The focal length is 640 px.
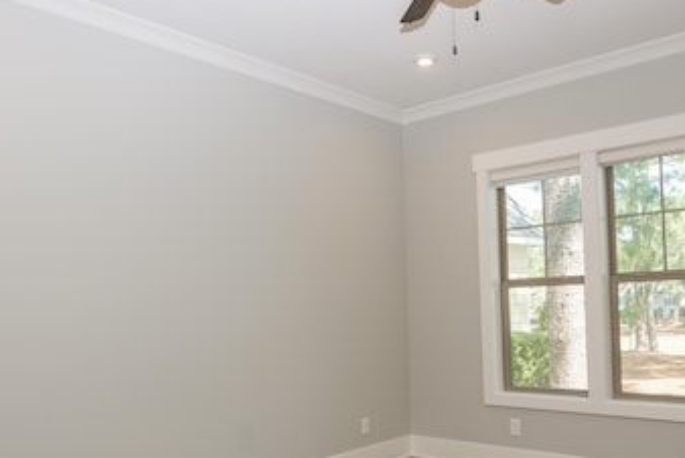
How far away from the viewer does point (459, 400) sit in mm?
4952

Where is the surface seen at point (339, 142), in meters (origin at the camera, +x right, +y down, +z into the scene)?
(-0.01, -0.64, 4.97)

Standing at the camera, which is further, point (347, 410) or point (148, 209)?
point (347, 410)

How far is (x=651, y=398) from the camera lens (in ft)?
13.4

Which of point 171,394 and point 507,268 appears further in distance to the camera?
point 507,268

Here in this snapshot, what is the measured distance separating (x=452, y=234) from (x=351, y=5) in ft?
7.09

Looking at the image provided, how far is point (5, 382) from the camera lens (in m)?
3.09

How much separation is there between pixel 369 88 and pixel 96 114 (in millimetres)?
2072

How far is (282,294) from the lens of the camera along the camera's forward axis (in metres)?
4.39

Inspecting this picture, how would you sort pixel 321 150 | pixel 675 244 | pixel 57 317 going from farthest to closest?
1. pixel 321 150
2. pixel 675 244
3. pixel 57 317

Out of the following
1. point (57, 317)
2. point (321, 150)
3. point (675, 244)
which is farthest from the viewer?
point (321, 150)

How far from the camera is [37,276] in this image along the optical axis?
3.27 metres

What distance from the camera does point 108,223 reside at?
11.7 feet

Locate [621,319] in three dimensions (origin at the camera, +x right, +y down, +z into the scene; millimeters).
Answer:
(1951, 633, 4308)

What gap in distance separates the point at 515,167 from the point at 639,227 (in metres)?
1.00

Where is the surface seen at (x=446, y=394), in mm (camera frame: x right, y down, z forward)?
(851, 1345, 5031)

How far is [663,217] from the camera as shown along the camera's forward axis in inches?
164

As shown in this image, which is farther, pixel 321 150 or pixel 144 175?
pixel 321 150

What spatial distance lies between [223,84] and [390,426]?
113 inches

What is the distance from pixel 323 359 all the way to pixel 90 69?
7.81ft

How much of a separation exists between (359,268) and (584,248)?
66.0 inches

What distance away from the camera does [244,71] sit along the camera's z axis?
14.3 feet

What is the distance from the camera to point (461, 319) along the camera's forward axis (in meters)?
5.00
